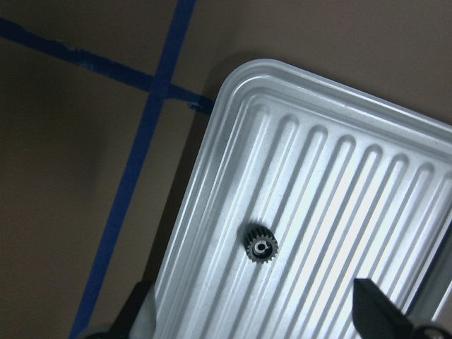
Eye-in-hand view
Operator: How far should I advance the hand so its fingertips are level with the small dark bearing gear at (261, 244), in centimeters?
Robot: Approximately 5.6 centimeters
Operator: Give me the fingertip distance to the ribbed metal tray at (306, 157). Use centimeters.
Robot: Approximately 9.3 centimeters
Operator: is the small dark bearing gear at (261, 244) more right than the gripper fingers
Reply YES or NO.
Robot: YES
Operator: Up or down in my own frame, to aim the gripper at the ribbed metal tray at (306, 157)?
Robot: Up
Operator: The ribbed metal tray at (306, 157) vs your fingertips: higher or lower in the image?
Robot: Higher
